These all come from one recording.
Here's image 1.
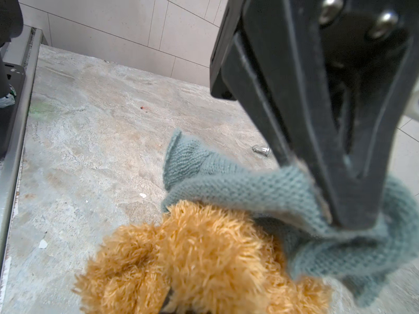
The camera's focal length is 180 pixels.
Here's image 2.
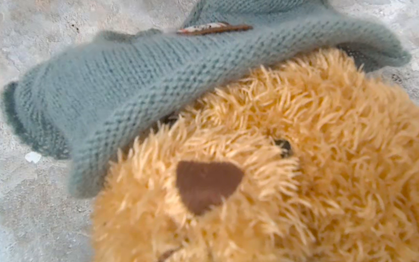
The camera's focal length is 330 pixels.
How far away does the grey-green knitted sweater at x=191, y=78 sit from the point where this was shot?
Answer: 9.6 cm
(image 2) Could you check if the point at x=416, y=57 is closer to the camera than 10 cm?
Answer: nope
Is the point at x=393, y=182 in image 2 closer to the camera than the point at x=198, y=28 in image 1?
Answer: yep
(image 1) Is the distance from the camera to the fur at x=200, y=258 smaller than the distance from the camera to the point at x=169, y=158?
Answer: yep
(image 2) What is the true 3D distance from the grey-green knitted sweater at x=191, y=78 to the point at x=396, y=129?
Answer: 6.2 cm
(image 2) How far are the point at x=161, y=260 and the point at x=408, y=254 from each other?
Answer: 6.2 cm
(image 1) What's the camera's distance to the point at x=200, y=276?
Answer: 6.5 cm
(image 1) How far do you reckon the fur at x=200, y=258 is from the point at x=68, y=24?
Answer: 63.4 cm
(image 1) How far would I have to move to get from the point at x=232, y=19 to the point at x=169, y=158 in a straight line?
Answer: 6.8 cm
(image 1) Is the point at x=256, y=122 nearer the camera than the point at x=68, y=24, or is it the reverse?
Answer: the point at x=256, y=122
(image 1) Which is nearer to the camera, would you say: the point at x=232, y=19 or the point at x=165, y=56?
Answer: the point at x=232, y=19
